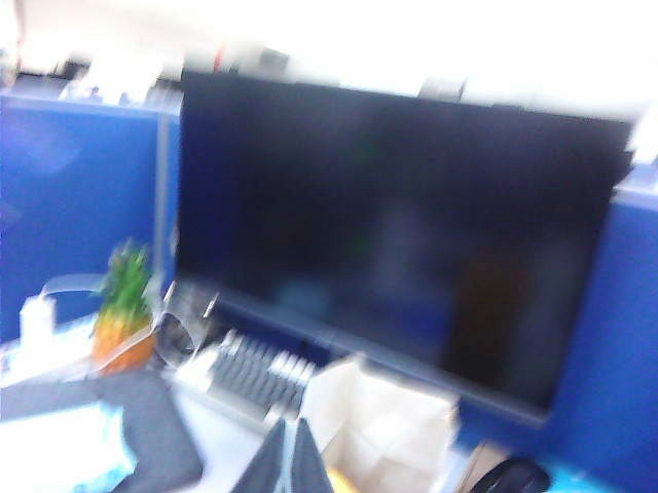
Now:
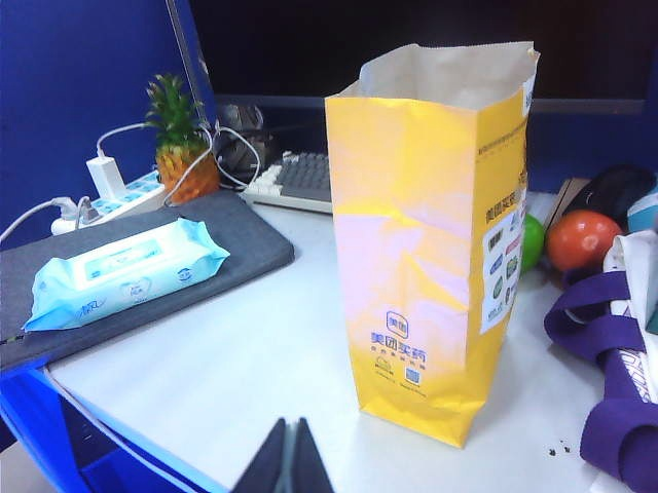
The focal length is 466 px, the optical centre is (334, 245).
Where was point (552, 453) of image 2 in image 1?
out of view
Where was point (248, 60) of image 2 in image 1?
[214, 263]
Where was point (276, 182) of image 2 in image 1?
[206, 374]
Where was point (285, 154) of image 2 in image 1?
[225, 341]
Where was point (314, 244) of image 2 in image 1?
[226, 465]
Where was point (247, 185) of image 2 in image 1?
[176, 368]
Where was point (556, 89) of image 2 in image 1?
[474, 386]
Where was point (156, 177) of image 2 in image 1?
[88, 334]
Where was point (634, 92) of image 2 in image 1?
[538, 412]
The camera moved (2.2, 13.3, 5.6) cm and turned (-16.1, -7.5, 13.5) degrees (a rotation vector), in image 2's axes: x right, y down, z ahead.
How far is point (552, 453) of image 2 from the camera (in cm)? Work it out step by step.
In image 1: out of view, so can't triangulate
Depth by eye ≈ 36.6 cm
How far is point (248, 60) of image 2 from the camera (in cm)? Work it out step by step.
In image 1: (214, 263)
Lens distortion: small
Corrected for the turn = (214, 263) rotated by (16.1, 7.5, -13.5) degrees = (267, 153)
Shift in y = 153 - 60 = 93 px
Pixels from centre = 153 - 245 = -92 px
Depth = (focal length * move down - pixels from centre * move ahead) / shift = (466 * 13.3 - (-92) * 5.6) / 93 = (6197.8 - (-515.2)) / 93 = 6713 / 93 = 72.2 cm
